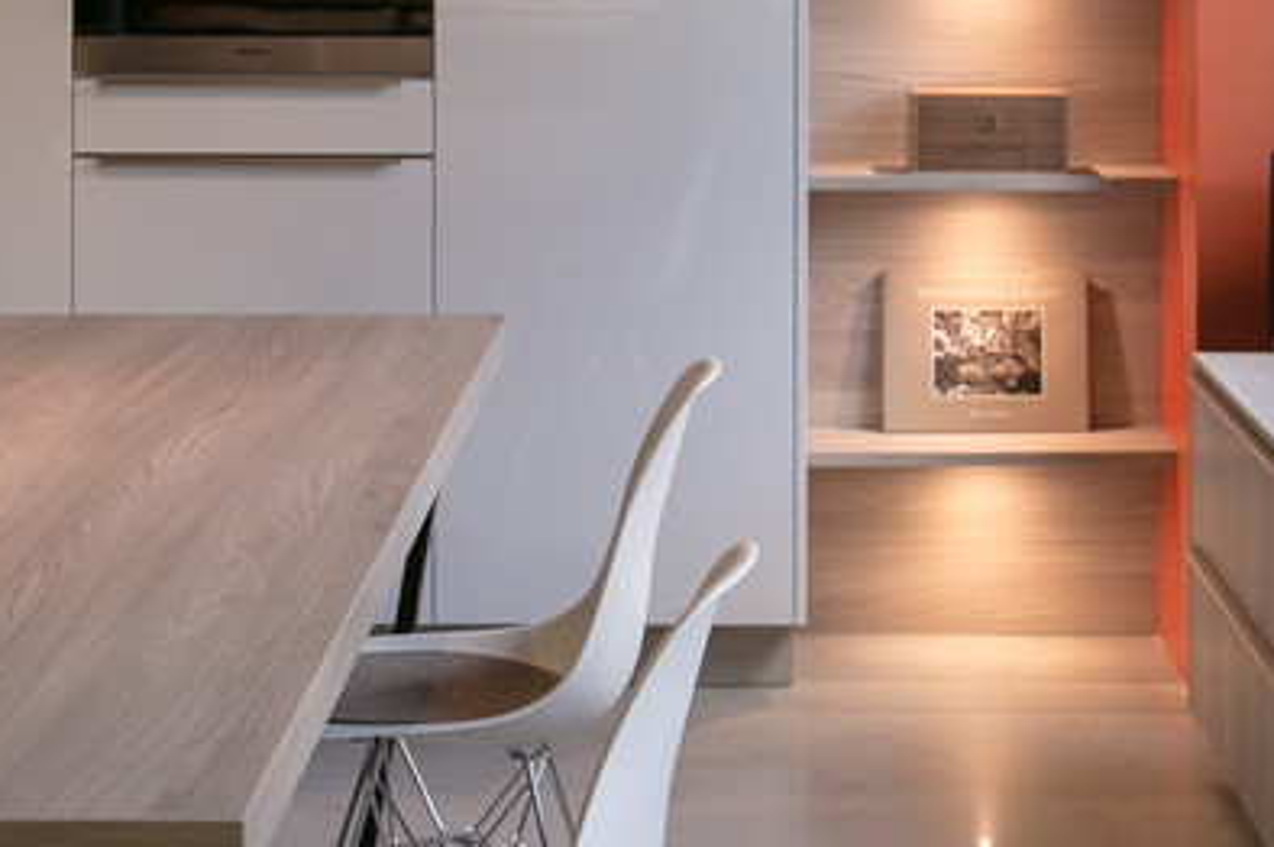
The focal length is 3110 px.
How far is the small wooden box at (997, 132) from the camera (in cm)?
641.8
